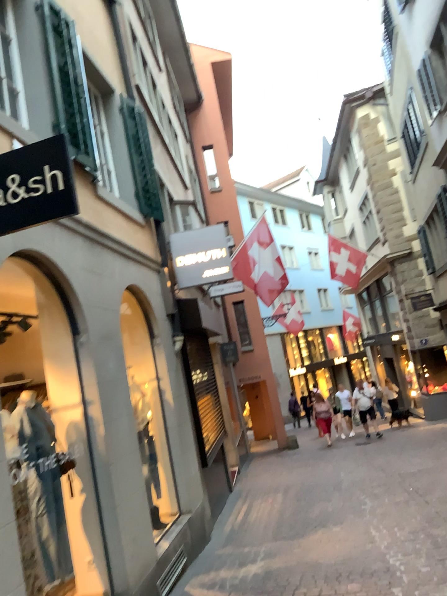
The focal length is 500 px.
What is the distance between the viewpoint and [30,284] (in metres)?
4.06

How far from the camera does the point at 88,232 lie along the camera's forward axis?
14.5 feet

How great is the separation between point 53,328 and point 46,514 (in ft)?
4.65

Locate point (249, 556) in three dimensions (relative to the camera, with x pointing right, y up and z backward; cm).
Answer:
(26, -258, -486)

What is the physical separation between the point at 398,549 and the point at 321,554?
0.68 m

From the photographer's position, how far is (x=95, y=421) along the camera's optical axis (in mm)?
3941

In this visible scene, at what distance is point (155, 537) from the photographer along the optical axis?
4.48 m

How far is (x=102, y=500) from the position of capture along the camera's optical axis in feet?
12.6

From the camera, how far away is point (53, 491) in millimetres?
3459

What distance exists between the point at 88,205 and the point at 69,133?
0.65 m

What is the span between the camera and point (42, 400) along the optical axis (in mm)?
4027

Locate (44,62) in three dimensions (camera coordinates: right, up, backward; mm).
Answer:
(-1579, 2027, -4414)

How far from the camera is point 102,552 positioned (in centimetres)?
383

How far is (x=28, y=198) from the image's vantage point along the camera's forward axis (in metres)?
2.33

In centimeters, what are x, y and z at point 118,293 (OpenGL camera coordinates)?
(-102, -2, -491)
